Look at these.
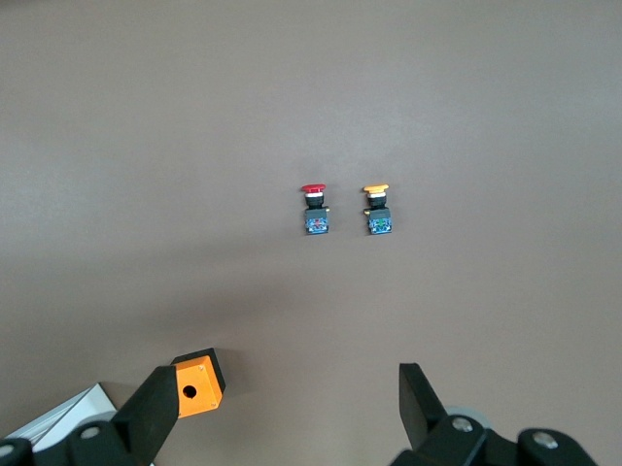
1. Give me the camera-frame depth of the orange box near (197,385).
Approx. 59 cm
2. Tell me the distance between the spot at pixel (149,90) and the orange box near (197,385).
Approx. 47 cm
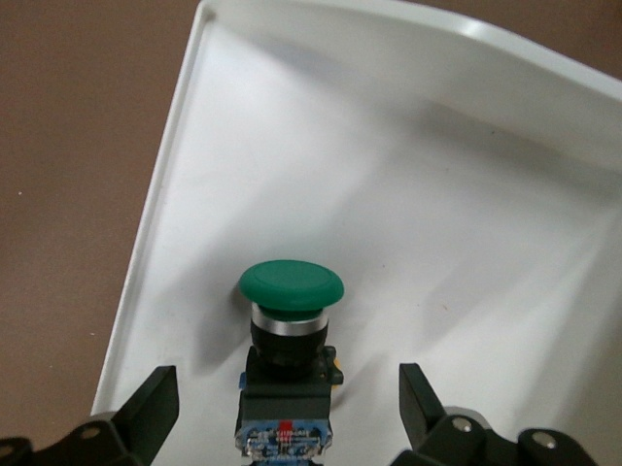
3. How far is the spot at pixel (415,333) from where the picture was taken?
Approx. 18 cm
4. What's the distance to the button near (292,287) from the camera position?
Approx. 14 cm
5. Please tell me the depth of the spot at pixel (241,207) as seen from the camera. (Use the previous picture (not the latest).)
Approx. 61 cm
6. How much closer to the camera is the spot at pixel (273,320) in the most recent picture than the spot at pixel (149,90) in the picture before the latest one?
45 cm
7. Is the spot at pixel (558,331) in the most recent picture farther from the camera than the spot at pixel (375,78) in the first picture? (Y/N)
N
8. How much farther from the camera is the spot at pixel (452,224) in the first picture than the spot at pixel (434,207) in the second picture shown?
46 cm
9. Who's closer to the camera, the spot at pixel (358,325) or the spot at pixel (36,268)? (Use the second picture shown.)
The spot at pixel (358,325)
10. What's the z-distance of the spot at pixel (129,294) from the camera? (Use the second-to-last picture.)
Approx. 63 cm
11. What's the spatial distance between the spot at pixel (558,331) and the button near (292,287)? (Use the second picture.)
Approx. 14 cm
